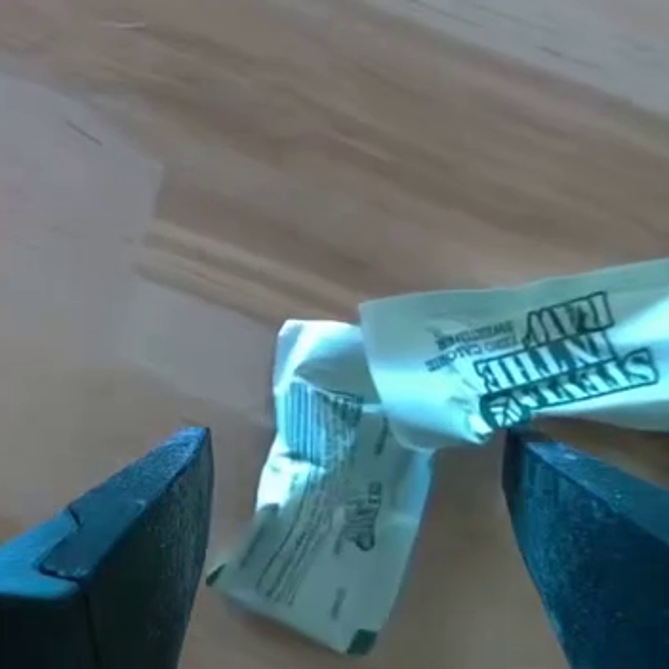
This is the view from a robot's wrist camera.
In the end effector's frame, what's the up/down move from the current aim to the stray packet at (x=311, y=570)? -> Target offset 2.4 cm down.
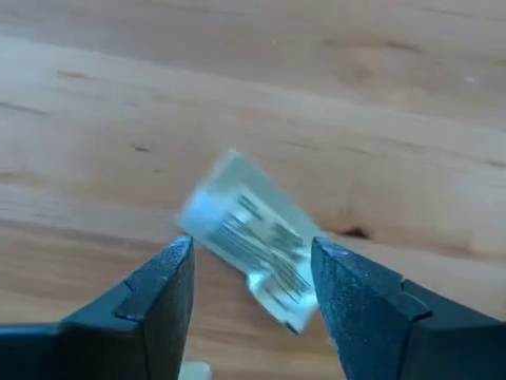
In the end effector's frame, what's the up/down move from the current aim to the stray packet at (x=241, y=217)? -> Target offset 0.5 cm up.
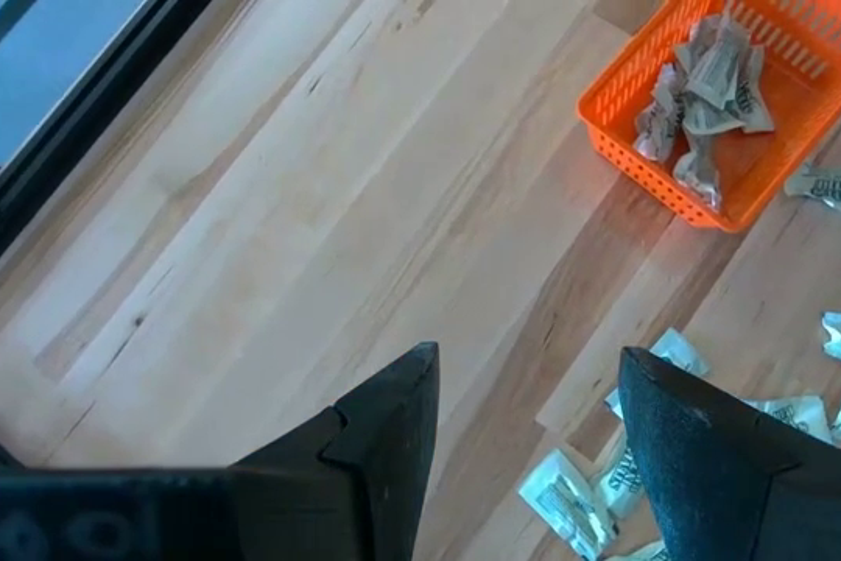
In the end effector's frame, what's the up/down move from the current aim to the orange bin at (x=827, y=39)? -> Target offset 9.2 cm up.
